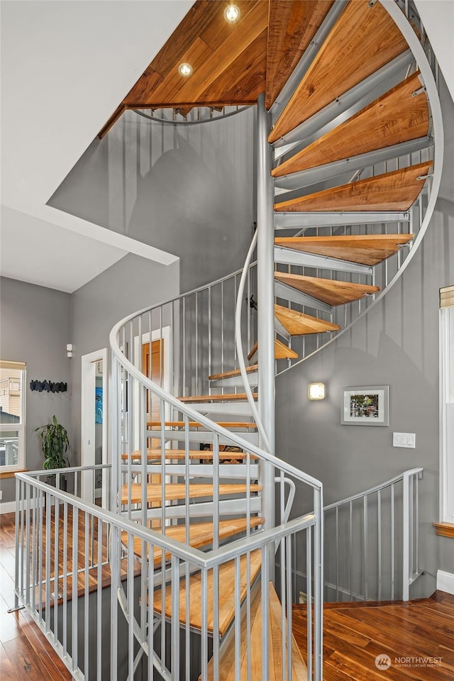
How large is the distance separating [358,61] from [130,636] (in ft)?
9.50

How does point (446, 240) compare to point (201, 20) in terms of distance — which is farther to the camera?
point (446, 240)

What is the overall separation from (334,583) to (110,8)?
4.27m

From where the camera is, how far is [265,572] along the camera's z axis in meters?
1.43

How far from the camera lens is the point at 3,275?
5.54m

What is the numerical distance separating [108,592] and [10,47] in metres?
3.49

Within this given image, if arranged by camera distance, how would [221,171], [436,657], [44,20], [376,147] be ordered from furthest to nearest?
[221,171]
[376,147]
[436,657]
[44,20]

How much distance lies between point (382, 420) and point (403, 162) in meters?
2.16

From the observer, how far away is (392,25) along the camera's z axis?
2031 mm

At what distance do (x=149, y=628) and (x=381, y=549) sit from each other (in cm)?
253

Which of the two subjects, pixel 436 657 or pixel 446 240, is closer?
pixel 436 657

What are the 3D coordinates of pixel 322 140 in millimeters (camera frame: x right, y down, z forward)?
(572, -1200, 2561)

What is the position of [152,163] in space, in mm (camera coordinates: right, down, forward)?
(-702, -1660, 4008)

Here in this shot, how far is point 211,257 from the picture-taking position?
4.52m

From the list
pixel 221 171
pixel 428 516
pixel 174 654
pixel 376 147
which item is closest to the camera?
pixel 174 654

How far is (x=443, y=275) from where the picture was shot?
3.31 m

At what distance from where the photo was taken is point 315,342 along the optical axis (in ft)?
13.6

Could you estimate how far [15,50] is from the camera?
200cm

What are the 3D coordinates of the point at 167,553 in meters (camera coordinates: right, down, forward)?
(-0.36, 1.28, 2.56)

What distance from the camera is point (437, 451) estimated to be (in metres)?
3.22

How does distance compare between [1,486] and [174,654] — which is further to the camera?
[1,486]

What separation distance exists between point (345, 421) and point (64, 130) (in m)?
3.11

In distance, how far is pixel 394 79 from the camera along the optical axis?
370 centimetres
